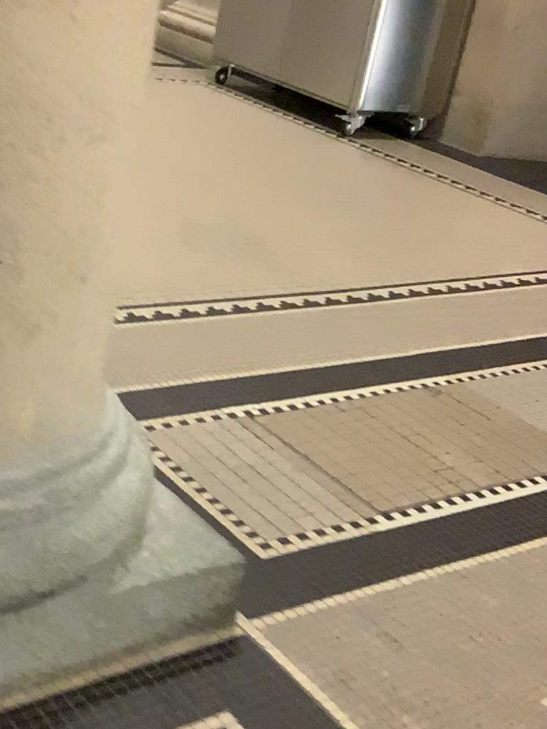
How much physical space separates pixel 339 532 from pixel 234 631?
0.37 meters

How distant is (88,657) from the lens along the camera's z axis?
1.39 m

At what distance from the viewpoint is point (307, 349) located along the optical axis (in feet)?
8.66

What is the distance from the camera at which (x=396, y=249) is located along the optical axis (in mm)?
3588

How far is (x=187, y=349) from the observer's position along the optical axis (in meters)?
2.49

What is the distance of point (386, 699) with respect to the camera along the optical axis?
58.5 inches

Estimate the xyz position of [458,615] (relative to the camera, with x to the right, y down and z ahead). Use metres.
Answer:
(0.28, 0.38, 1.71)

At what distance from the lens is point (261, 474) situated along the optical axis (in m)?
2.00

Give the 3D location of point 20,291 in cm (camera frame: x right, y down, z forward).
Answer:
(-28, -8, 124)

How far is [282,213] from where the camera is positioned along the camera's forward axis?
371 centimetres

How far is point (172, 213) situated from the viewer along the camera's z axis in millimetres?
3464

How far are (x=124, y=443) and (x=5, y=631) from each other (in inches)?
13.1

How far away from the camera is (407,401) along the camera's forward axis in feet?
8.07

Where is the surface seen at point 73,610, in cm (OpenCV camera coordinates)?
(-25, 31, 137)
